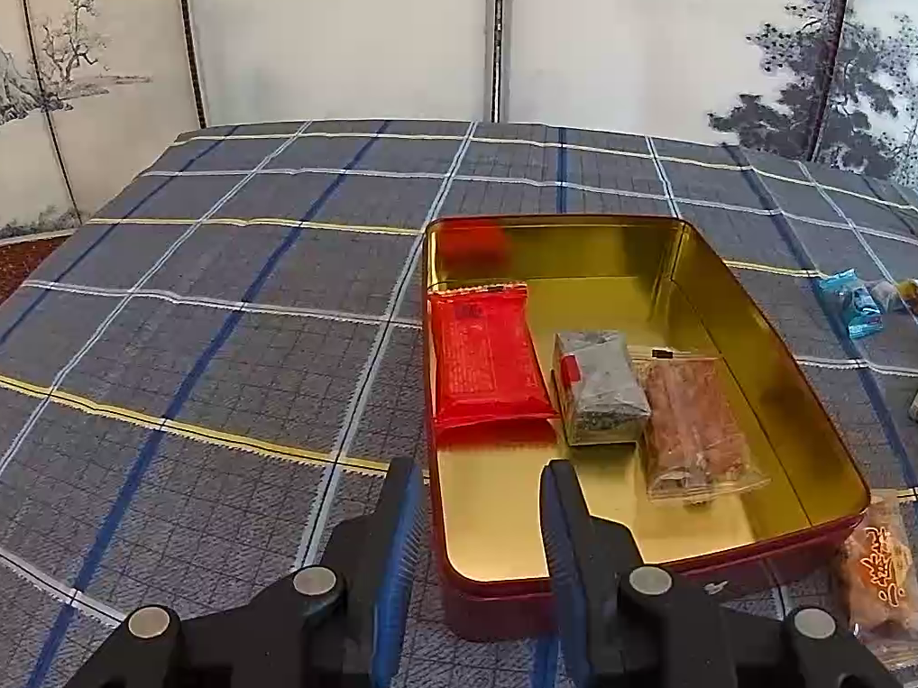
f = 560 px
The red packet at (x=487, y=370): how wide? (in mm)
about 53 millimeters
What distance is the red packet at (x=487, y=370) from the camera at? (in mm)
about 288 millimeters
